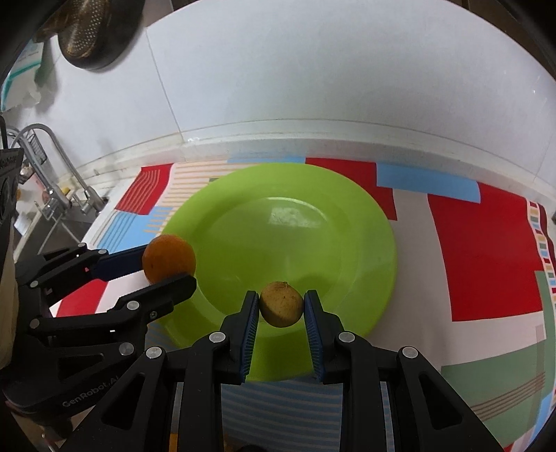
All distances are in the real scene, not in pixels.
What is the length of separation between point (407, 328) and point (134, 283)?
0.864 ft

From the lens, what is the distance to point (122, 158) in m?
0.319

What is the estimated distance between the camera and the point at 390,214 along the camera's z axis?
0.201 m

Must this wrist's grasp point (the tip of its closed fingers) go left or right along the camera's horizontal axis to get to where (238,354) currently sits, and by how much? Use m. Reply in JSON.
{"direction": "left", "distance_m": 0.017}

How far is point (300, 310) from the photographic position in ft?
0.368

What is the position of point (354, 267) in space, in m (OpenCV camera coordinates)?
(0.057, 0.022, 0.159)

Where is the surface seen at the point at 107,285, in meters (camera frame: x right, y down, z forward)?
(-0.211, 0.056, 0.192)

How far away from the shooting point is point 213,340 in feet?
0.243

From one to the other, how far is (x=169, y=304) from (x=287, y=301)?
0.066 metres

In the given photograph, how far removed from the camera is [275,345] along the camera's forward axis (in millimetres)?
131

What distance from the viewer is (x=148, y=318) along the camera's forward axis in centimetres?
9.0

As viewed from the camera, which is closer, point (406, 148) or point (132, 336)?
point (132, 336)

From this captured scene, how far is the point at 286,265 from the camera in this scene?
177 mm

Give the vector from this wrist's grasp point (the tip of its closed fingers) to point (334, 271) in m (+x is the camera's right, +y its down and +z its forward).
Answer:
(0.041, -0.011, 0.035)

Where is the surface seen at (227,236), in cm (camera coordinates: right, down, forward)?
(-5.2, -0.3, 20.4)

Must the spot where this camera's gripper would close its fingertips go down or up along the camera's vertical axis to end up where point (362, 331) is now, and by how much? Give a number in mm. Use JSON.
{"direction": "down", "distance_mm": 23}

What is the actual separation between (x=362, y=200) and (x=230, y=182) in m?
0.145

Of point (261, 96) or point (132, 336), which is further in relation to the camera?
point (261, 96)

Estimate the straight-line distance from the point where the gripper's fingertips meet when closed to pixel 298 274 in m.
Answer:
0.044

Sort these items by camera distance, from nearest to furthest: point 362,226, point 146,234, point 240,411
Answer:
point 240,411
point 362,226
point 146,234

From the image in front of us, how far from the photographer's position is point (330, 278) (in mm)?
162

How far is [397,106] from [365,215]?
139 millimetres

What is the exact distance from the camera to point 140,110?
0.238 m

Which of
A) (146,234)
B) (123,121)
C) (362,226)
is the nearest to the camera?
(362,226)

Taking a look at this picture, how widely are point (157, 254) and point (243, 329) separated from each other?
0.258 ft

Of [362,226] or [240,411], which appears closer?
[240,411]

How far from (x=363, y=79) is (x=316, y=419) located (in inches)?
12.02
